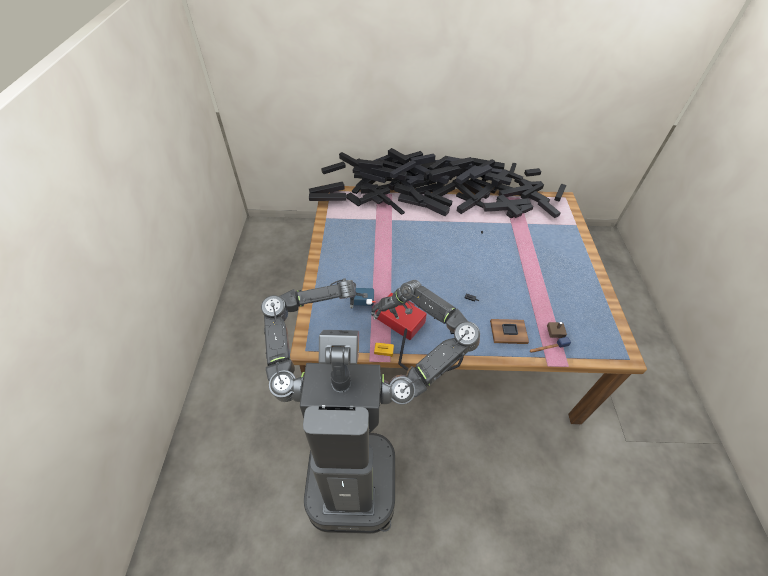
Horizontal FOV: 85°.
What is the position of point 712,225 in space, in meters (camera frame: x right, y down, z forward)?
(2.039, -0.388, 2.621)

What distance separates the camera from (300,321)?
83.94 inches

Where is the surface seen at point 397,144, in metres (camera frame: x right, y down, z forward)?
(0.100, -1.064, 3.130)

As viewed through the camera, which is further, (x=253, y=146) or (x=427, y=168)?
(x=253, y=146)

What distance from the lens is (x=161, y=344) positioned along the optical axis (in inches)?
91.09

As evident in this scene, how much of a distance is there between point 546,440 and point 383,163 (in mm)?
1996

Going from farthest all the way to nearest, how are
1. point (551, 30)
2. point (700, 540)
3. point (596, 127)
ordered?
point (596, 127) → point (551, 30) → point (700, 540)

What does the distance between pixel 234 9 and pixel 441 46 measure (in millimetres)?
1245

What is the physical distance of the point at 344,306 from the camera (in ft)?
7.19

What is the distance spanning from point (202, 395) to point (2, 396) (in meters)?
1.33

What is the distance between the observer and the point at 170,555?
2.10 meters

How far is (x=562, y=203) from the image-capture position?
2755 mm

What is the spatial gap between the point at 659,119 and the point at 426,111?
162.6 cm

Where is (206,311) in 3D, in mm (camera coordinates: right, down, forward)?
(-1217, 161, 2895)

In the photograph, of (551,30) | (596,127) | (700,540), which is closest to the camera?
(700,540)

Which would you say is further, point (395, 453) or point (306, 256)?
point (306, 256)

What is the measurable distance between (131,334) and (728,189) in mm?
3393

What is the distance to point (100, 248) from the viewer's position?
179.4 cm

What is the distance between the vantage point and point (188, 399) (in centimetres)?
261.5

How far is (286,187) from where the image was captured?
135.91 inches

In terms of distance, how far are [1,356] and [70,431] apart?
462mm

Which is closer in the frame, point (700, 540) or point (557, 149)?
point (700, 540)

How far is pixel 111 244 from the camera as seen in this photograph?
186.6 cm
